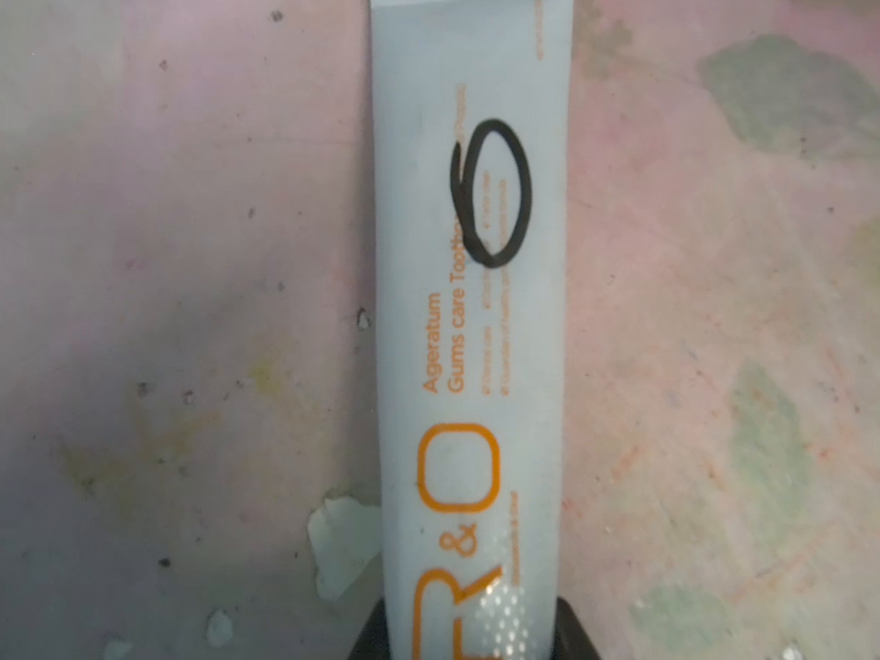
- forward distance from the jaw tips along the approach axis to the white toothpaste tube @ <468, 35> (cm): 6
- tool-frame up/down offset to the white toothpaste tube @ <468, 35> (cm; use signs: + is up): 10
